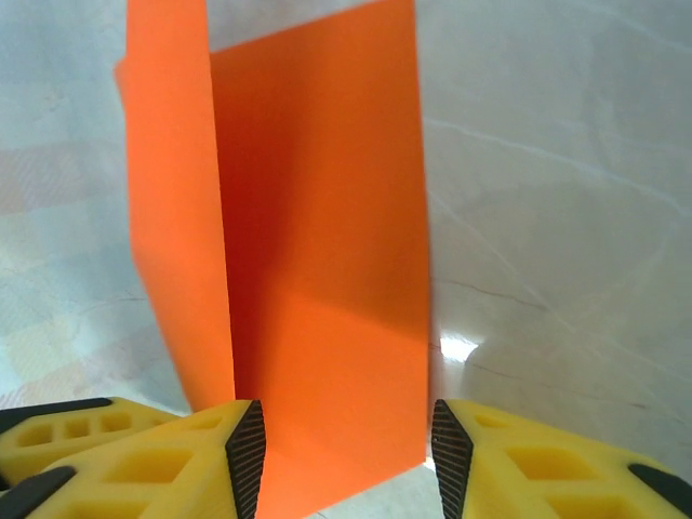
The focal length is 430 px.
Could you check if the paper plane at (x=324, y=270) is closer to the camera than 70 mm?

No

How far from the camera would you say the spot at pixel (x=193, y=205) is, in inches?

5.1 in

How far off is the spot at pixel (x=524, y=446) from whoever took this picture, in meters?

0.068 m

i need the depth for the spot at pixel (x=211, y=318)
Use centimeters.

14.5 cm

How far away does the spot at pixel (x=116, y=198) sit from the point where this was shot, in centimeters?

15.9 cm

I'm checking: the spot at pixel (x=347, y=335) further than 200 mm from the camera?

No

